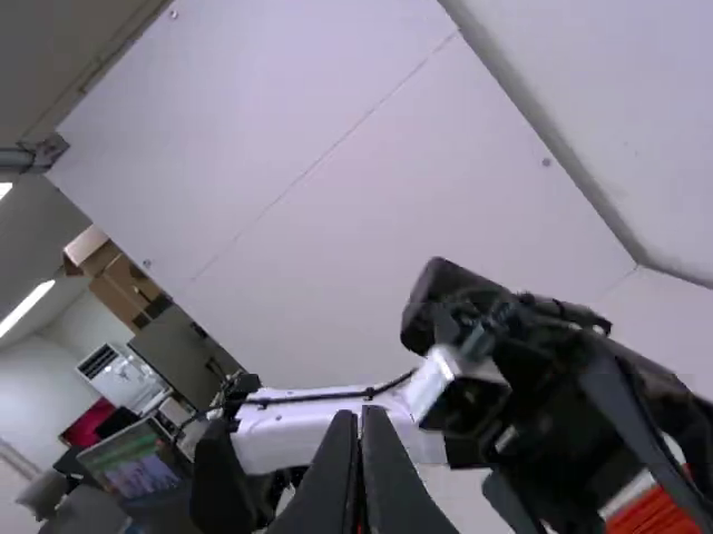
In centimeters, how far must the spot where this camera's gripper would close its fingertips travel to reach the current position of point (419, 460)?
28.1

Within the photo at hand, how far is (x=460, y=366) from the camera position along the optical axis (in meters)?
0.224

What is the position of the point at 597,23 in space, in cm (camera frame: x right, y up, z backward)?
(30.7, 31.9, -55.4)

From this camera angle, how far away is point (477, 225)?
2.895ft

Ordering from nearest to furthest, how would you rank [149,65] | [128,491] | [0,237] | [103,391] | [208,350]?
1. [149,65]
2. [128,491]
3. [208,350]
4. [0,237]
5. [103,391]

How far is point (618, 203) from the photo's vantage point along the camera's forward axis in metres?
0.830

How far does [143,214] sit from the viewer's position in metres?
0.869

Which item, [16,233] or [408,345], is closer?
[408,345]

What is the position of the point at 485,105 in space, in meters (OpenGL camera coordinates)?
(0.242, 0.319, -0.830)

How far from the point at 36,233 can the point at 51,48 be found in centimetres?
181.7

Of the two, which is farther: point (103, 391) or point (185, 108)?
point (103, 391)

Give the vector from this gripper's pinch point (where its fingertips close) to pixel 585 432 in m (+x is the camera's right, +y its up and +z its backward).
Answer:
(0.124, -0.053, -0.143)

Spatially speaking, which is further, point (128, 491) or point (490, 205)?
point (128, 491)

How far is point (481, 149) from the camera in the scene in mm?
849

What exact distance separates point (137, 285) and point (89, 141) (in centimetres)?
213.9

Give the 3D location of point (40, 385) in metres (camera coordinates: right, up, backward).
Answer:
(-3.811, -1.363, -5.192)

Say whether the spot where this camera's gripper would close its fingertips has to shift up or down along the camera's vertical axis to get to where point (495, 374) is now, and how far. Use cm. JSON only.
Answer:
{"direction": "down", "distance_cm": 2.0}

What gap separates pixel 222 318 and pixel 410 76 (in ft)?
2.017

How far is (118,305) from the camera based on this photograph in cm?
282.5

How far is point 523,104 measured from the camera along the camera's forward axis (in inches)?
32.96

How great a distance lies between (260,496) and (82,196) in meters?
0.749

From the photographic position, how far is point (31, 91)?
7.687ft

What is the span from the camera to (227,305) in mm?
917

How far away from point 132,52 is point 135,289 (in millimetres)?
2274

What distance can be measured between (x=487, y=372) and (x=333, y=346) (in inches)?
28.57

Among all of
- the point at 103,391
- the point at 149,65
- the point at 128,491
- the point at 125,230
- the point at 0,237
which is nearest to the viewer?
the point at 149,65

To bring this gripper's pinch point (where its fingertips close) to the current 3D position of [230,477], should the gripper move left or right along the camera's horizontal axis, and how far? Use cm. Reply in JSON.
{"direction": "left", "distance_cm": 10.9}
